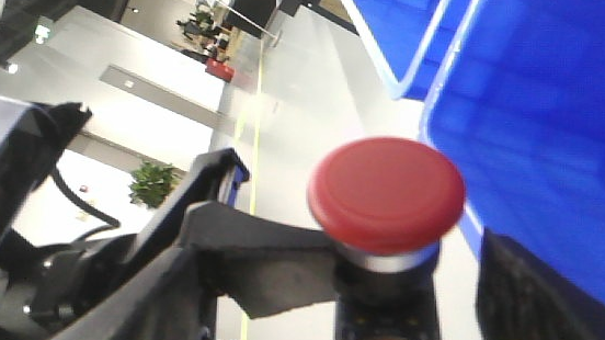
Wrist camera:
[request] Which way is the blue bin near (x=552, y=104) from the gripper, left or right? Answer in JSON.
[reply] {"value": "right"}
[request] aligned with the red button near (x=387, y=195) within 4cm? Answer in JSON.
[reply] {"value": true}
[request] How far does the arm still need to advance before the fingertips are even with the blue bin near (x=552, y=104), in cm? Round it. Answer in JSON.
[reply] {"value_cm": 25}
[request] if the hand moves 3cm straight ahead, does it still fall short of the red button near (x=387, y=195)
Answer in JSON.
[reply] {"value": false}
